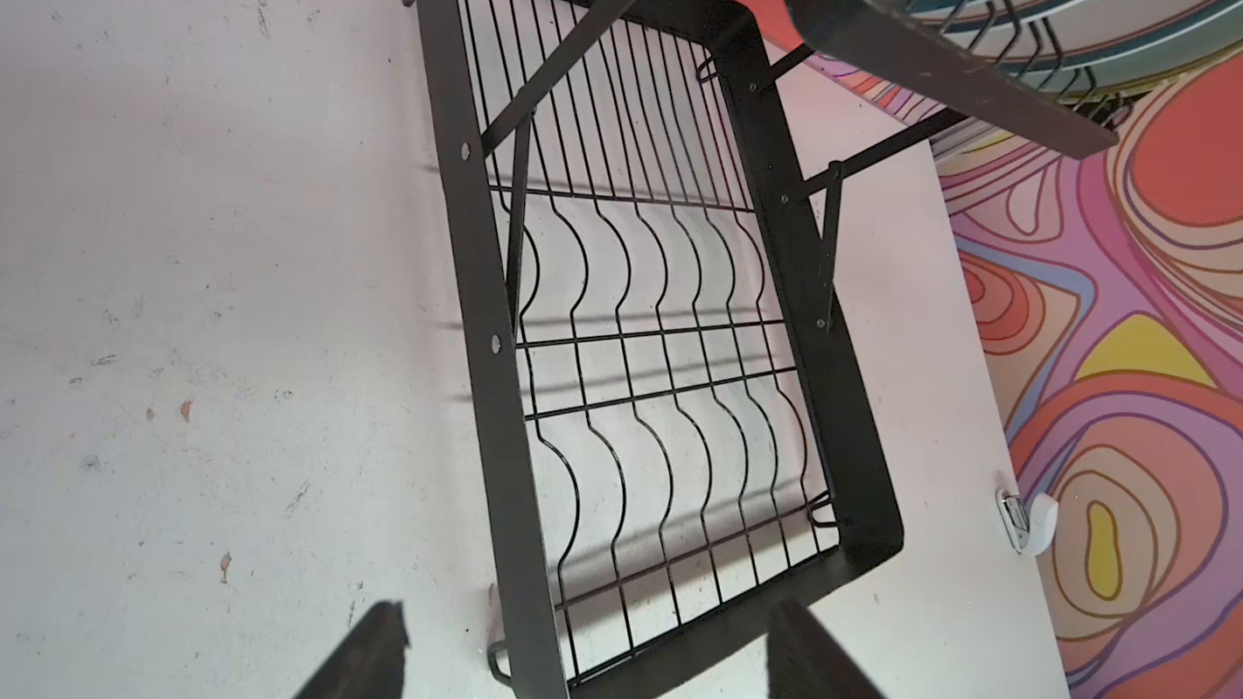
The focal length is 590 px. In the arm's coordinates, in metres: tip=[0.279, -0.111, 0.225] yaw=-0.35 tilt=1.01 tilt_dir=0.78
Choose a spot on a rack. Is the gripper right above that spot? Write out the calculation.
Rack: pixel (689, 492)
Spot straight below the gripper: (302, 599)
Error right in the picture ≈ 0.217 m
Error up in the picture ≈ 0.054 m
Picture right, in the arm's axes = (cos(yaw), sin(yaw)) = (cos(-0.35), sin(-0.35)) = (0.939, -0.343)
Picture up, in the arm's axes = (-sin(yaw), cos(yaw)) = (0.343, 0.939)
Move = error right * picture right + error up * picture up = 0.217 * (0.939, -0.343) + 0.054 * (0.343, 0.939) = (0.222, -0.024) m
Goal = tip + move = (0.279, -0.111) + (0.222, -0.024) = (0.501, -0.135) m
Length of the move = sqrt(0.222^2 + (-0.024)^2) = 0.223 m
Lined up (within 0.02 m)? 0.223 >= 0.02, so no
